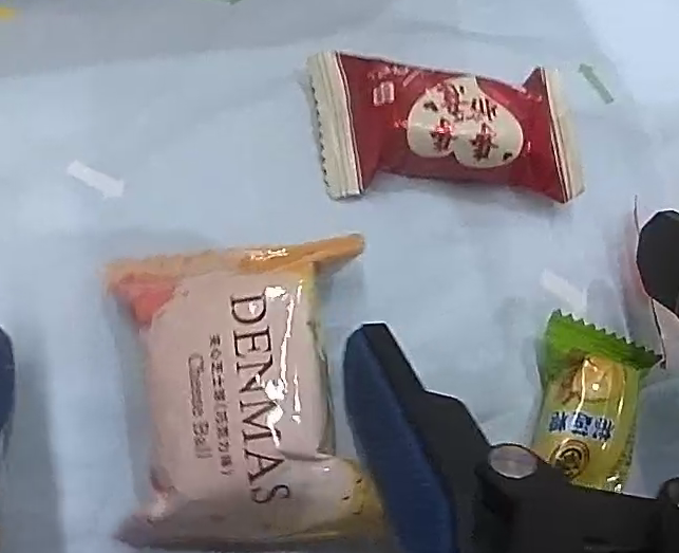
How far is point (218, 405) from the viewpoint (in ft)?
0.328

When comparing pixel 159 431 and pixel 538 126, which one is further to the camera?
pixel 538 126

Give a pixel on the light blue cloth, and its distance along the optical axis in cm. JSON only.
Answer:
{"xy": [79, 106], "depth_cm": 14.3}

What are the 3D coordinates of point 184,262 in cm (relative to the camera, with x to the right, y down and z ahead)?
(-3.0, -0.2, 12.3)

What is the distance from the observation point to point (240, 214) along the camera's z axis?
0.140 metres

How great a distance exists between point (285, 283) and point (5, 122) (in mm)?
85

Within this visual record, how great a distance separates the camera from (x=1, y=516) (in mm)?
110

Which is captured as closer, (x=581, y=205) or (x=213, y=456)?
(x=213, y=456)

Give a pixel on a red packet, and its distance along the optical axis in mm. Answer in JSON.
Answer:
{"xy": [444, 137], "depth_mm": 137}

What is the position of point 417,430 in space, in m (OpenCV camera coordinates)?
(0.012, 0.022, 0.093)

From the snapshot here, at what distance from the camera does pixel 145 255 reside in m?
0.132

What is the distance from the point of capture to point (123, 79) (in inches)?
5.78

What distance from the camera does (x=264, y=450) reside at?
9.8 centimetres

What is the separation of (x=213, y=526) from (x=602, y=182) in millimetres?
123

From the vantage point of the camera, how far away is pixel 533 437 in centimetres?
13.3

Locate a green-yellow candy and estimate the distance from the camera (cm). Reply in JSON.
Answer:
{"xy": [591, 402], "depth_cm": 12.5}

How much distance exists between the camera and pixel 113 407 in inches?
4.78

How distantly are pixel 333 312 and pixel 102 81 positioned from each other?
79mm

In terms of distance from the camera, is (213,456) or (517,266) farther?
(517,266)

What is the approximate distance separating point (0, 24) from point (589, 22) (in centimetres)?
17.4
